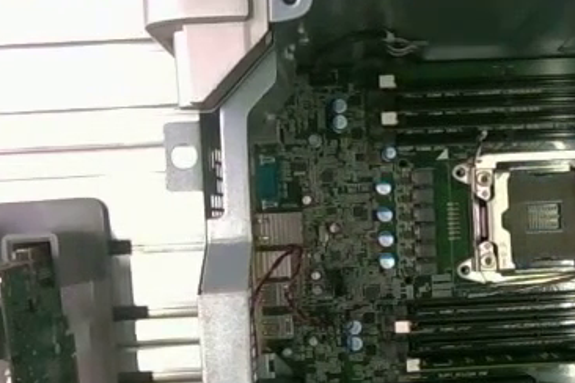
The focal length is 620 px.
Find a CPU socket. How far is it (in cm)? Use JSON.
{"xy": [542, 206], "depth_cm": 35.2}
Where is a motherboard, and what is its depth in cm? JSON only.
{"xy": [517, 256], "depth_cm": 35.2}
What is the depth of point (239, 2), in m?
0.200
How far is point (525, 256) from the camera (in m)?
0.353
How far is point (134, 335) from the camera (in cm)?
37.1
